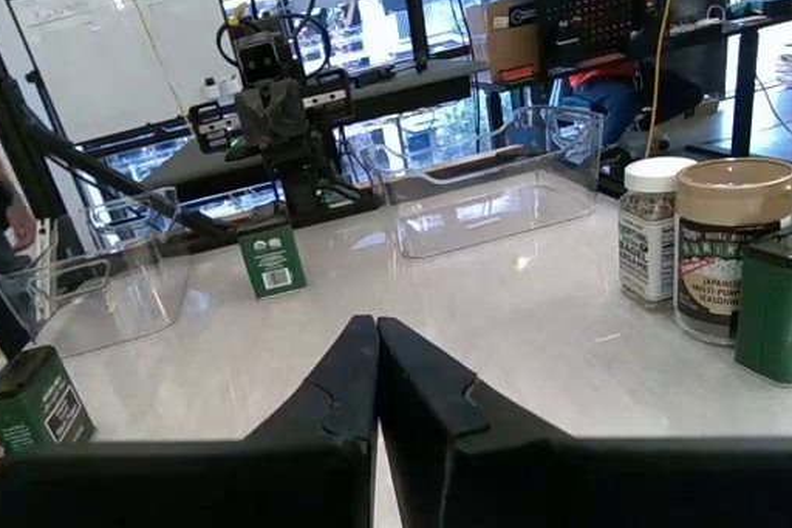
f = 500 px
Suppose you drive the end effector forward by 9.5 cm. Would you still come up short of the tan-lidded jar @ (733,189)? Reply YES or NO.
YES

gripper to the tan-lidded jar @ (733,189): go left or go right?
Right, I think.

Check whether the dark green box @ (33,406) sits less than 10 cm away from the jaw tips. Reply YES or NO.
NO

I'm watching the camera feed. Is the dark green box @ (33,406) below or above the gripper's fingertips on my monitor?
The dark green box @ (33,406) appears below the gripper's fingertips in the frame.

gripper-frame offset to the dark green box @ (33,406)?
You'd move 20.1 cm to the left, 15.0 cm down and 16.9 cm forward.

